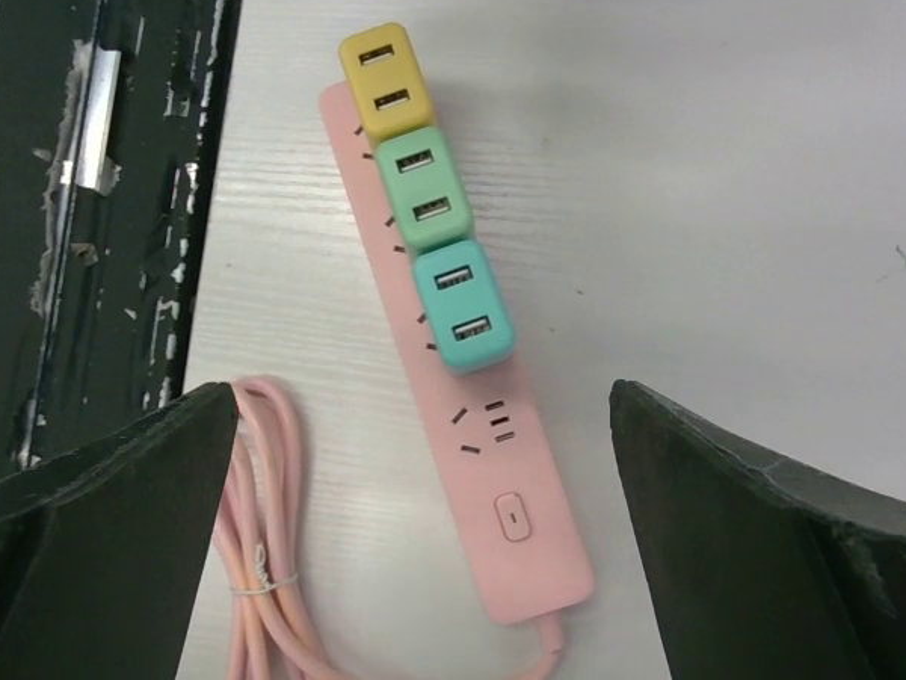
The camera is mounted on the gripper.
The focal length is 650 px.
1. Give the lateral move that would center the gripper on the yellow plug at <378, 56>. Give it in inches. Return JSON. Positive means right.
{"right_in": -0.6}
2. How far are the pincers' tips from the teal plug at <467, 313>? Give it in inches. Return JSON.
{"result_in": 2.7}
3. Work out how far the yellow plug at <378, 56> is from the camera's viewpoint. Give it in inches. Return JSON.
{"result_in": 9.1}
